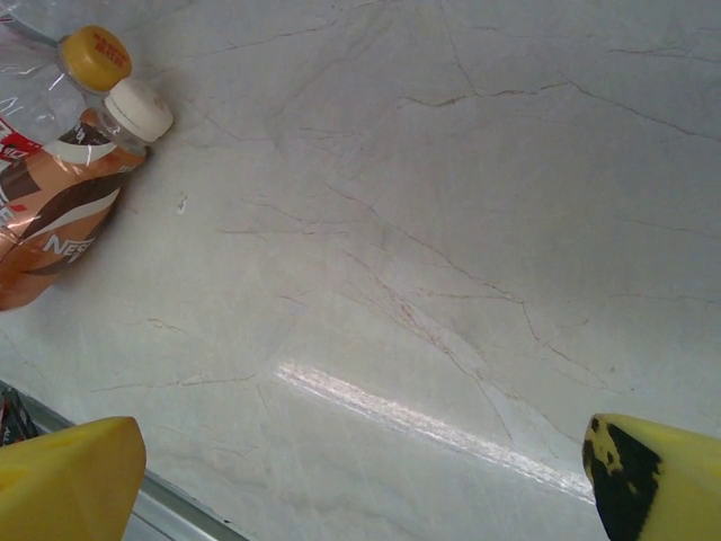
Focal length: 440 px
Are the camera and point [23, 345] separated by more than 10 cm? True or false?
True.

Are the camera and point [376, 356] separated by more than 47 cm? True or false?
False.

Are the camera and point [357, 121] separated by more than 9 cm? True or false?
True.

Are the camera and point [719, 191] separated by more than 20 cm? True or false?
False.

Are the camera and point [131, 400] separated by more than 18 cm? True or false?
True.

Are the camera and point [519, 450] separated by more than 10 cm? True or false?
True.

